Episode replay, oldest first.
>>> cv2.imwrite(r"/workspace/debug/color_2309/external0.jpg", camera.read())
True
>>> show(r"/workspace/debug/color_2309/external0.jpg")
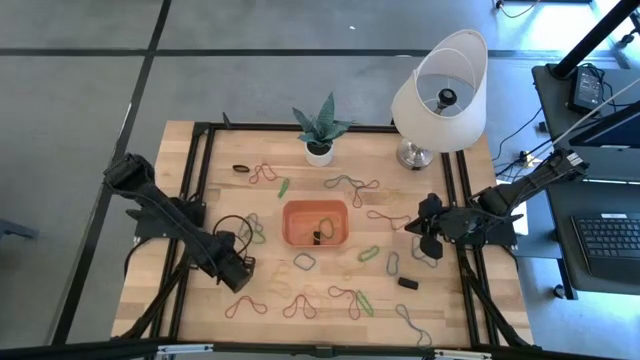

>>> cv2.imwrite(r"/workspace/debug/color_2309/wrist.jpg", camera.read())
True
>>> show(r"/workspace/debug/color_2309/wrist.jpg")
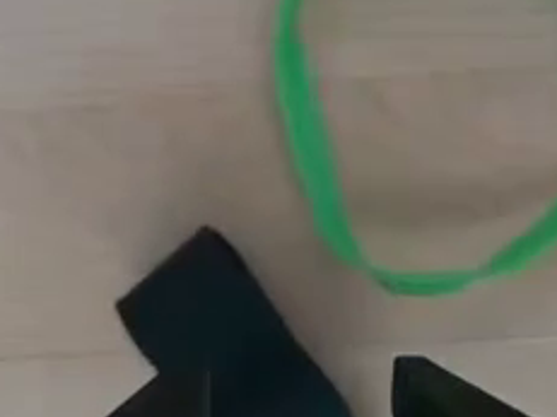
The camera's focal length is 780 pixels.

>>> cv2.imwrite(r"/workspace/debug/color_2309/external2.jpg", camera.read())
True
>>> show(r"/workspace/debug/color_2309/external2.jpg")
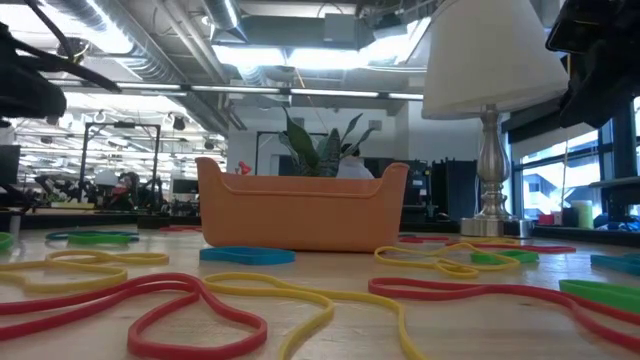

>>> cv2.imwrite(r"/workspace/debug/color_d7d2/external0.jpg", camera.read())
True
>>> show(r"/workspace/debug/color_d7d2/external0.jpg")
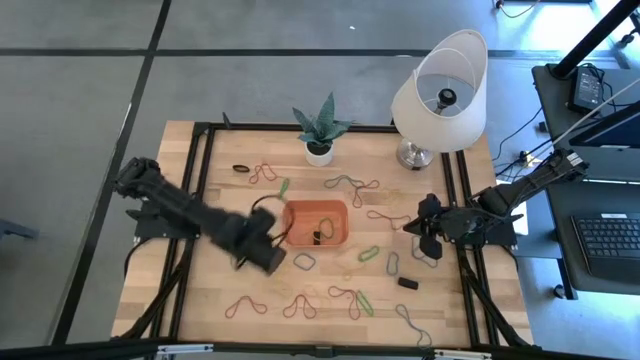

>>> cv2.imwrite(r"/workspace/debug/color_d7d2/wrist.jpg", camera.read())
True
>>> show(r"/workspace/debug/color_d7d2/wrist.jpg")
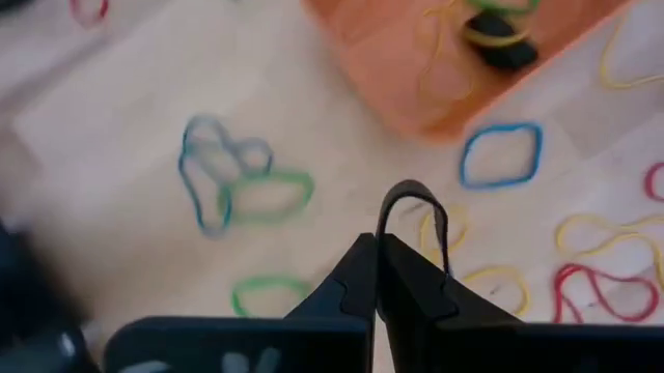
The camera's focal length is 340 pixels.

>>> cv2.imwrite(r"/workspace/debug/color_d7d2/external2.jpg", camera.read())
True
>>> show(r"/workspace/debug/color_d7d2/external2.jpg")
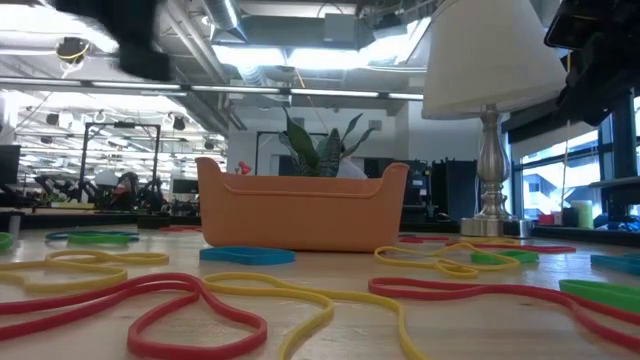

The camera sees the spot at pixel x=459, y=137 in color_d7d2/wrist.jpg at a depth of 25.1cm.
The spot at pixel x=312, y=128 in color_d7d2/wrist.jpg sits 25.7cm from the camera.
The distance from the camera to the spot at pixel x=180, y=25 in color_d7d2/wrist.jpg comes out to 25.7cm.
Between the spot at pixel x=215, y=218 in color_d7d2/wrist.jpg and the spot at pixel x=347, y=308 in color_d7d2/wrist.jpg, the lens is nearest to the spot at pixel x=347, y=308 in color_d7d2/wrist.jpg.
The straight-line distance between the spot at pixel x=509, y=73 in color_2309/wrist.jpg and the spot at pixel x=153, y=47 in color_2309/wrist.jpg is 5.5cm.
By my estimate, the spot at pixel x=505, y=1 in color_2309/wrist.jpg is 12.1cm from the camera.
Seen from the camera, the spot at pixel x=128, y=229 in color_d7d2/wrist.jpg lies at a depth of 26.5cm.
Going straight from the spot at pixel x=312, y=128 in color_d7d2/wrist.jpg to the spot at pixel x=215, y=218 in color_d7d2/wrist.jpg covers 10.3cm.
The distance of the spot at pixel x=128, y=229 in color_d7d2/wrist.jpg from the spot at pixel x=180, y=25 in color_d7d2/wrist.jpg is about 16.5cm.
